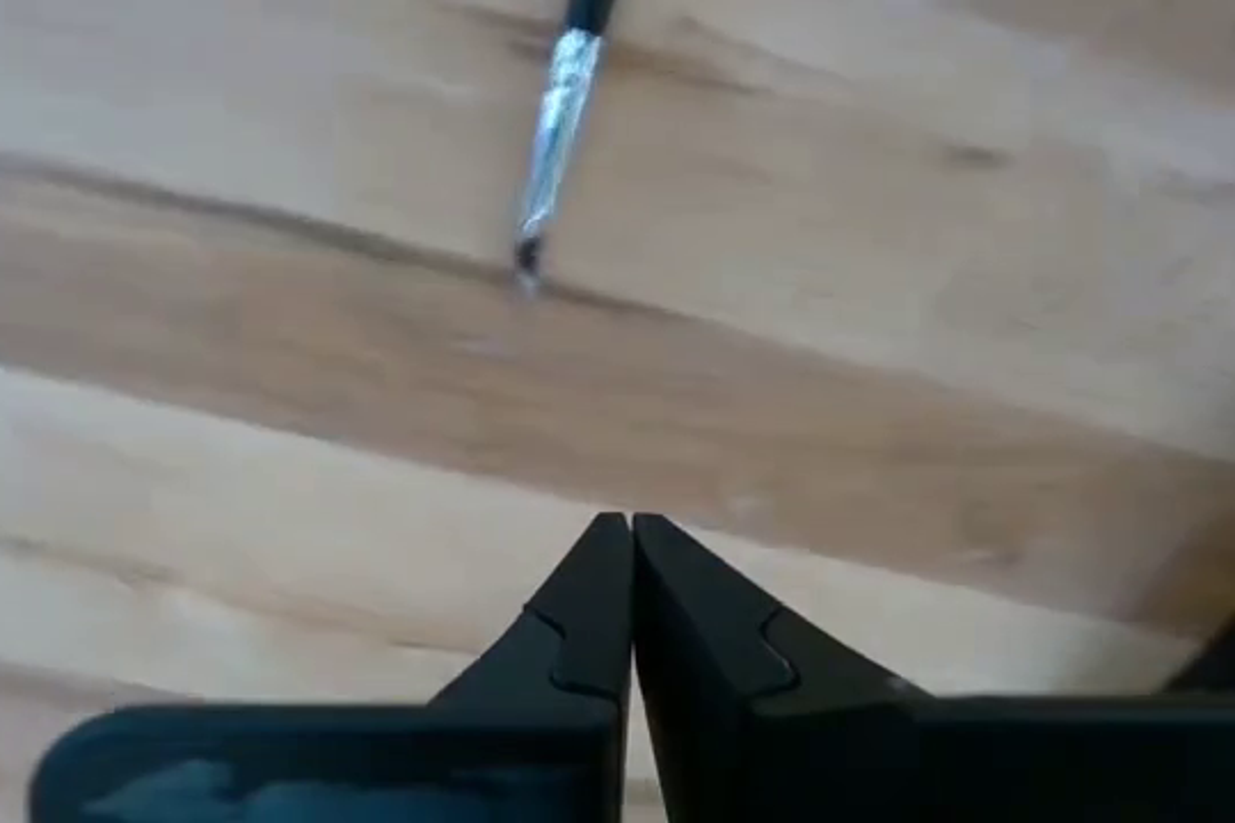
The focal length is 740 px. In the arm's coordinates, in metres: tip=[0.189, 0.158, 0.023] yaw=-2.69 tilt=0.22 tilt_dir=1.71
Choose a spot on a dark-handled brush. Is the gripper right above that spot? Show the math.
Dark-handled brush: at (582, 42)
Where the gripper would land: (638, 404)
Offset right in the image: about -0.011 m
Offset up in the image: about 0.062 m
Image right, in the arm's axes = (cos(yaw), sin(yaw)) = (cos(-2.69), sin(-2.69)) = (-0.900, -0.436)
Image up, in the arm's axes = (-sin(yaw), cos(yaw)) = (0.436, -0.900)
Move = offset right * image right + offset up * image up = -0.011 * (-0.900, -0.436) + 0.062 * (0.436, -0.900) = (0.037, -0.051) m
Goal = tip + move = (0.189, 0.158) + (0.037, -0.051) = (0.226, 0.107) m
Length of the move = sqrt(0.037^2 + (-0.051)^2) = 0.063 m
Lined up (within 0.02 m)? 0.063 >= 0.02, so no
